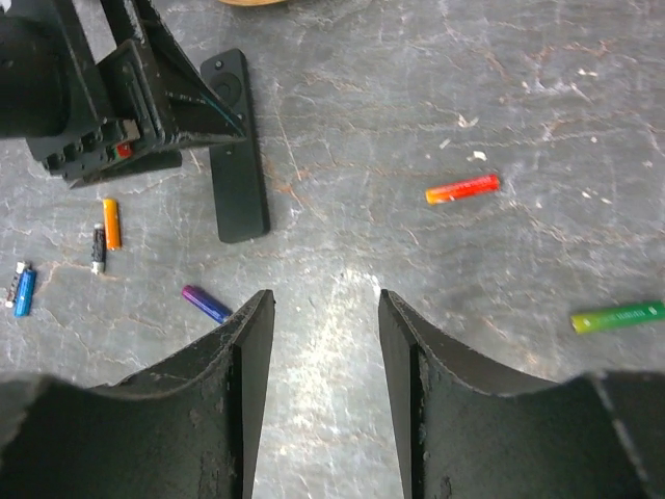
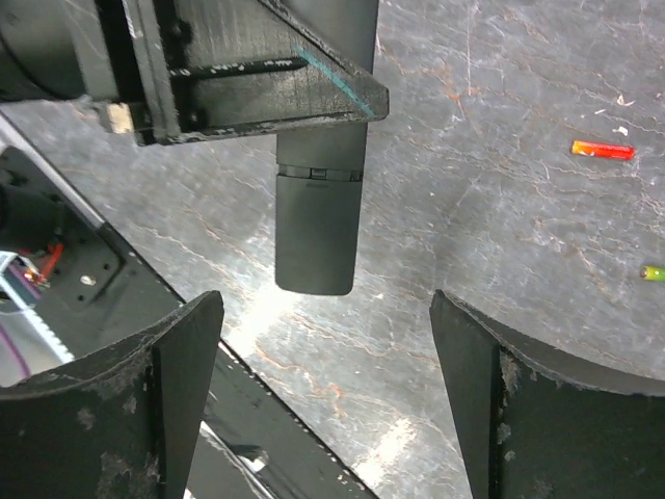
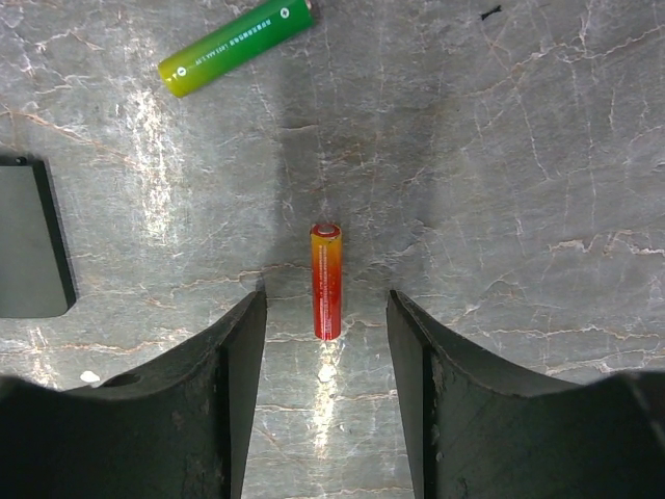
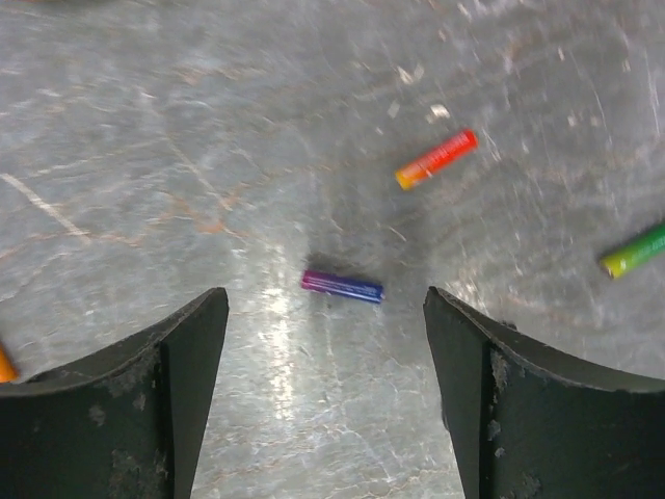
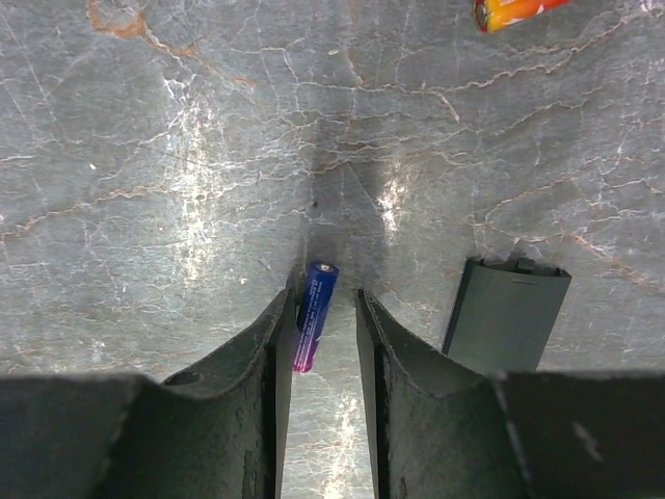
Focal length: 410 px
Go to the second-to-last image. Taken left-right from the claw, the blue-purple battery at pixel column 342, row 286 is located 0.009 metres to the right.
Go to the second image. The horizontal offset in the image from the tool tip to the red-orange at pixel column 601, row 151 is 0.215 metres to the right.
